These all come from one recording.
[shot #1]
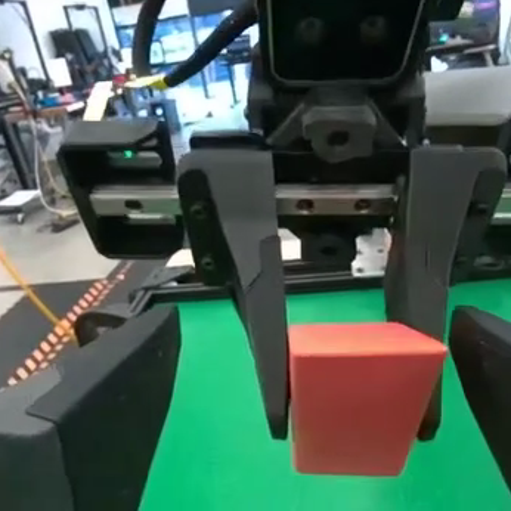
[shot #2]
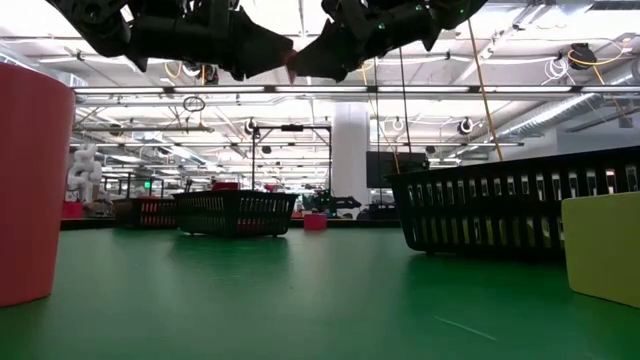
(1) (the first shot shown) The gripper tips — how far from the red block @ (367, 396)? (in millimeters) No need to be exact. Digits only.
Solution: 18
